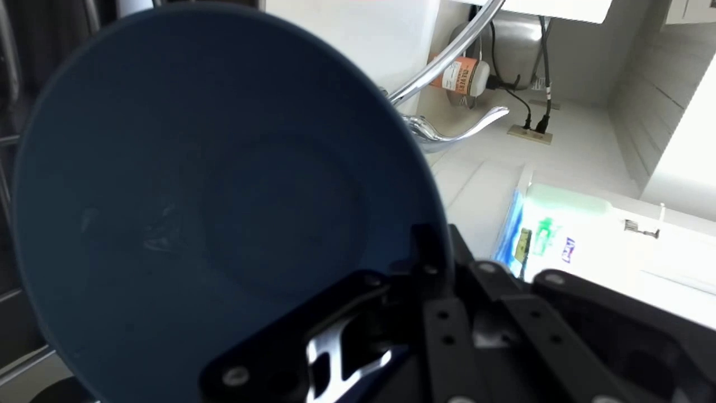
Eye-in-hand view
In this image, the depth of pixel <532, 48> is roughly 104.8 centimetres.
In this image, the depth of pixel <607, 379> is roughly 7.4 centimetres.
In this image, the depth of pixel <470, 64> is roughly 78.9 centimetres.
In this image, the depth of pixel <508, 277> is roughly 12.3 centimetres.
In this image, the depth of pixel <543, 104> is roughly 116.9 centimetres.
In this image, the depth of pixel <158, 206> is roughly 19.7 centimetres.
